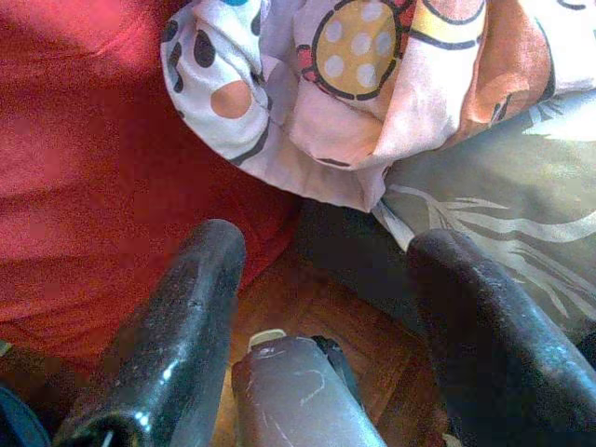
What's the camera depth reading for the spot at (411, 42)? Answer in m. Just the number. 0.207
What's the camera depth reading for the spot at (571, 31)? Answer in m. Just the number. 0.226
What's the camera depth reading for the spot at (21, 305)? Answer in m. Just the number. 0.301
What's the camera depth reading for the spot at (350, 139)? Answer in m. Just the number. 0.247
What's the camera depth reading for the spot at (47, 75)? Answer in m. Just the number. 0.190
